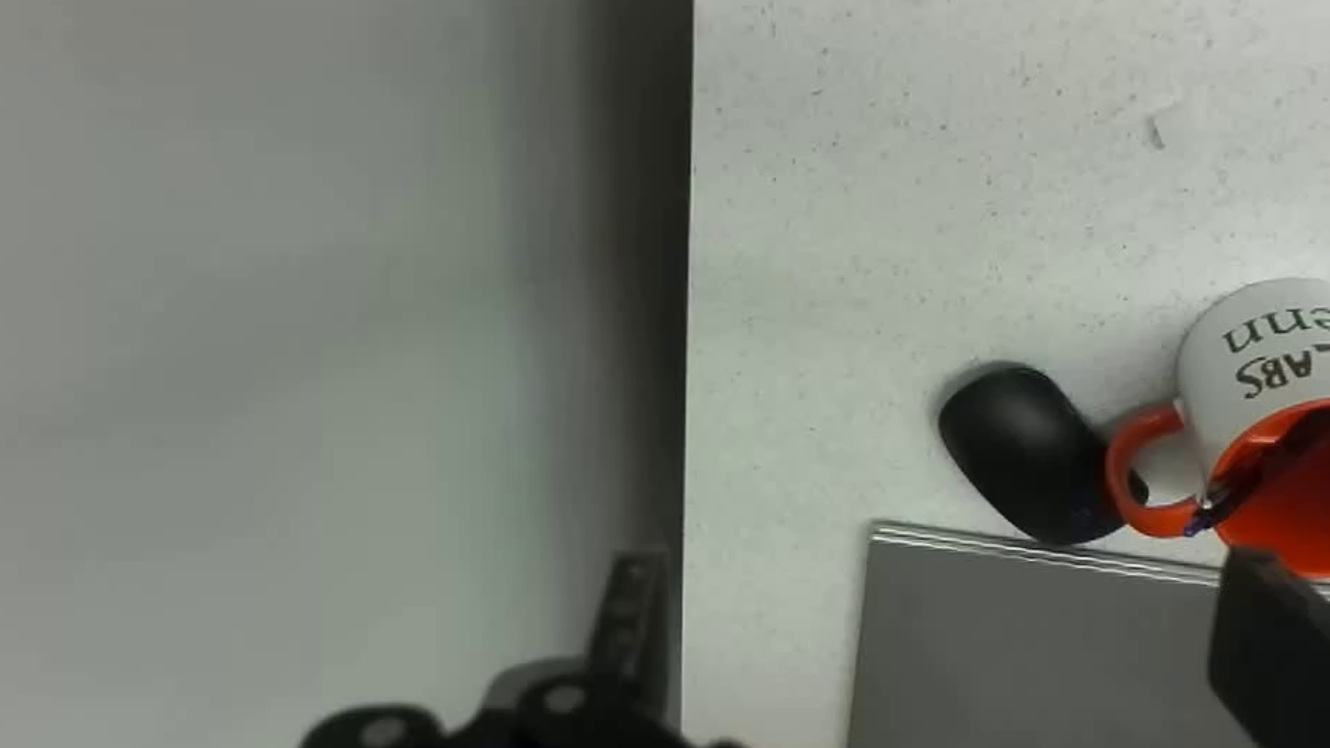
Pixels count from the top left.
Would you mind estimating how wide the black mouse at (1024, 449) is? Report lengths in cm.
6.1 cm
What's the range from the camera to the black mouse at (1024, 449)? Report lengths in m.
0.488 m
